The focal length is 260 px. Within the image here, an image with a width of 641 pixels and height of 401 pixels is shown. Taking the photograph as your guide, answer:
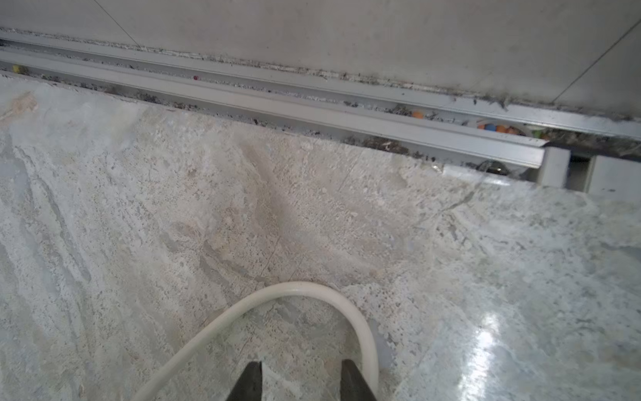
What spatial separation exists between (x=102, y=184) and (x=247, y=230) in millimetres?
115

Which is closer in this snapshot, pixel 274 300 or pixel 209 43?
pixel 274 300

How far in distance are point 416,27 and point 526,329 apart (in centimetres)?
14.7

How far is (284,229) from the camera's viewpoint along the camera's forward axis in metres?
0.14

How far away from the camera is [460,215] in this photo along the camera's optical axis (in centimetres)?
12.7

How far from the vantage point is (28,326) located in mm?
151

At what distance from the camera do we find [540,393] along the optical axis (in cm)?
10.6

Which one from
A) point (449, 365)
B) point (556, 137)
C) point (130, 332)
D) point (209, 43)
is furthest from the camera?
point (209, 43)

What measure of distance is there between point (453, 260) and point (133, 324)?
0.582 ft

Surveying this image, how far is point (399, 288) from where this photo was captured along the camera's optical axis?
0.12 metres

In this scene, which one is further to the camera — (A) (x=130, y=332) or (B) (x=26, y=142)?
(B) (x=26, y=142)

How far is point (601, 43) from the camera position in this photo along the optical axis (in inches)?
5.50

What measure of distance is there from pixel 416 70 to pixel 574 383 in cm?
16.6

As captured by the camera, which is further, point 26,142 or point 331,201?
point 26,142

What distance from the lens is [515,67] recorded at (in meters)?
0.16

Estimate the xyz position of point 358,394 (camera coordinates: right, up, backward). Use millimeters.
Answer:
(11, -53, -72)

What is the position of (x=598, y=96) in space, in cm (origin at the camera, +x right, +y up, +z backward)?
(14.5, 5.0, -16.1)

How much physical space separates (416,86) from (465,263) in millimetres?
120

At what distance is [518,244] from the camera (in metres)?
0.12

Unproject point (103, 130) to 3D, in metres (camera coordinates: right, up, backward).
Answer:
(-0.156, 0.047, -0.177)

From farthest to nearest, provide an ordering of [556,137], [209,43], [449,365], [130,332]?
[209,43] > [556,137] > [130,332] > [449,365]

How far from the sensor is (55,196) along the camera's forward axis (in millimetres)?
172

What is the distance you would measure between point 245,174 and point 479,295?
0.423 feet
